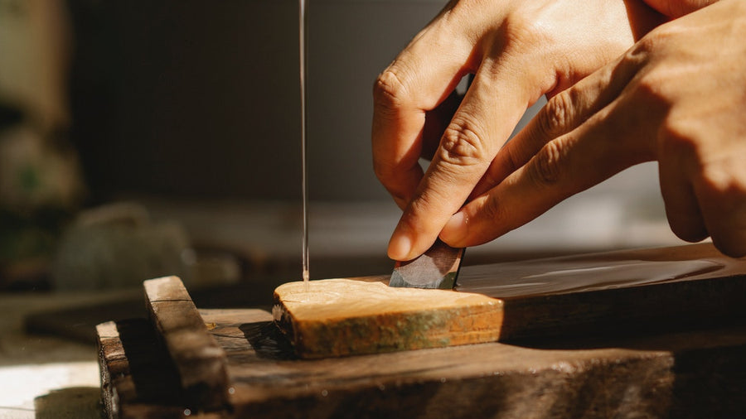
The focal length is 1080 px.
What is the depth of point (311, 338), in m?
0.51
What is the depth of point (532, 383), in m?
0.49
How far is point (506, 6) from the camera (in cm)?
59.7
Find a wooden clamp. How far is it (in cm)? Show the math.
Location: (187, 343)
Endpoints: (157, 278), (216, 407)
Size in pixels = √((216 − 157)² + (407 − 278)²) = 142 px
True size ≈ 6.3 cm
Depth = focal length × true size / size in pixels = 1080 × 6.3 / 142 = 47.9 cm
